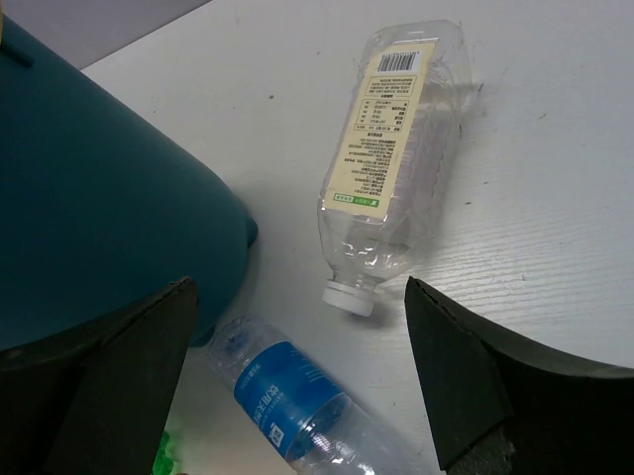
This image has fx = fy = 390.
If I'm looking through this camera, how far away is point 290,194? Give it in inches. Approx. 16.0 inches
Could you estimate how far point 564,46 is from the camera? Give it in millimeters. Approx. 320 millimeters
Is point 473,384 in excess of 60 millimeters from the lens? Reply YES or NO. YES
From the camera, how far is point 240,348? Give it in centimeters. Approx. 32.0 centimeters
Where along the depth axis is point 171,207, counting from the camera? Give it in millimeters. Approx. 292 millimeters
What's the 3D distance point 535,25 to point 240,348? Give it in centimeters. Approx. 37.9 centimeters
